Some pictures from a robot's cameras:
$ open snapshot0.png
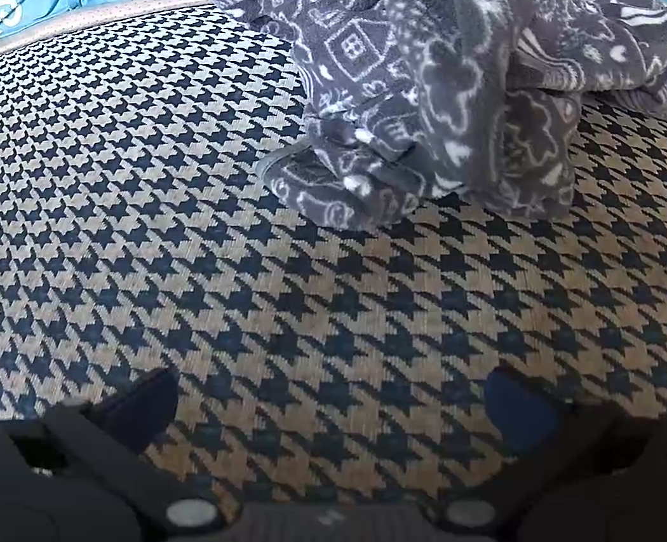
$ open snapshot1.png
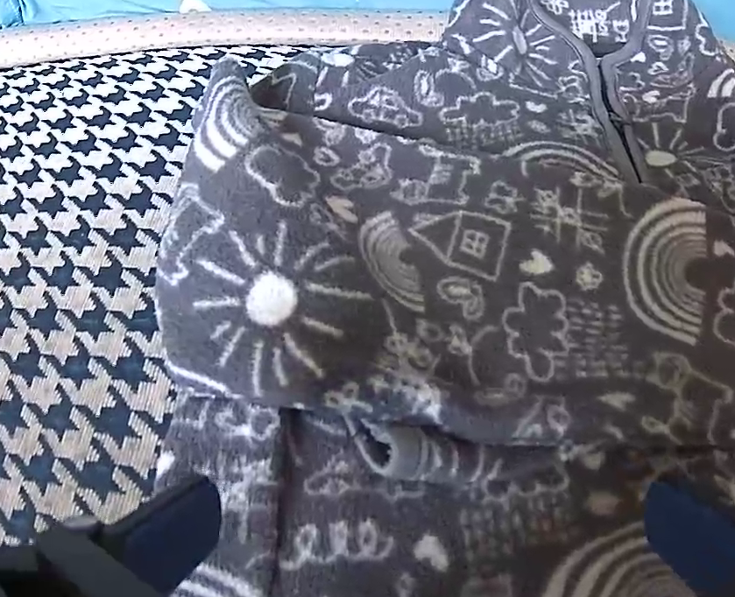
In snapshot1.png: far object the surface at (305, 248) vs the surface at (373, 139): the surface at (373, 139)
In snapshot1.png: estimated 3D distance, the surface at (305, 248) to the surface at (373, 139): 8.1 cm
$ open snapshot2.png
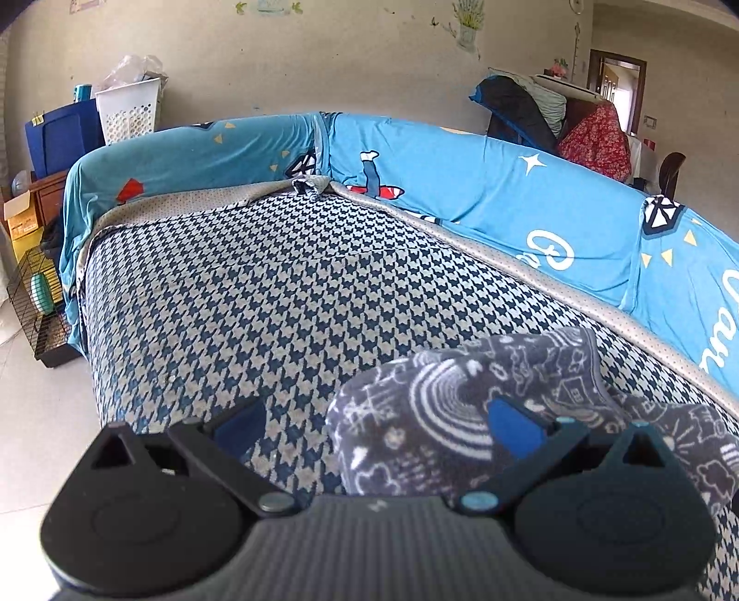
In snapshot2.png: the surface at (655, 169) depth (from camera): 160.9 cm
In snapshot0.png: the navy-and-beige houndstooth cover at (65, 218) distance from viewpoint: 26.9 cm
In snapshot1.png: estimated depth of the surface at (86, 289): 25.8 cm
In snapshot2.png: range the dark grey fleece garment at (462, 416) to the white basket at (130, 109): 116.5 cm
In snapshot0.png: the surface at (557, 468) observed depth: 6.7 cm
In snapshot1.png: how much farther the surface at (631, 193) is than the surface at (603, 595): 9.3 cm
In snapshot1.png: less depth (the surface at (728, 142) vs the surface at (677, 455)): the surface at (677, 455)
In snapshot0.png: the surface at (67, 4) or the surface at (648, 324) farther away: the surface at (67, 4)
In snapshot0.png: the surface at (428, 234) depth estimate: 23.4 cm
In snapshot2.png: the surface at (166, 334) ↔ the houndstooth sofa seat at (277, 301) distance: 13.0 cm
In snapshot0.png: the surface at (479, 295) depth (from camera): 20.8 cm
